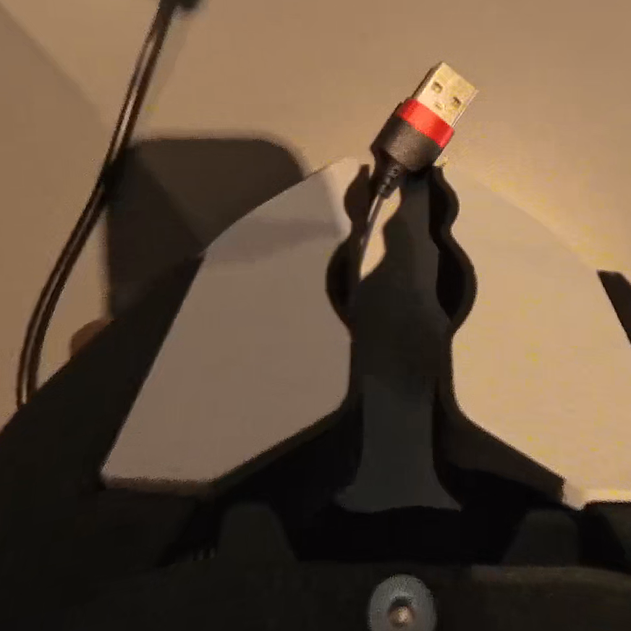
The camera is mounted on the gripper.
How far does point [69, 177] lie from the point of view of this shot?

149 millimeters

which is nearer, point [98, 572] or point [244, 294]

point [98, 572]

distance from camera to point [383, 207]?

144 millimeters

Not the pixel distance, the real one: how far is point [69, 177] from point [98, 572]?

110 millimeters

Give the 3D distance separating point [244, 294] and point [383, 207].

64 millimeters

